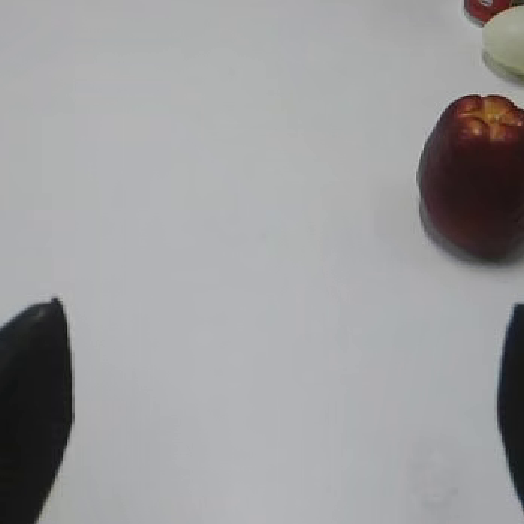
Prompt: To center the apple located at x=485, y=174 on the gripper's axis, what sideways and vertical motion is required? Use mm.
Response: 108mm to the right and 69mm down.

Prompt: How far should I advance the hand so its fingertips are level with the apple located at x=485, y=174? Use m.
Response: 0.250m.

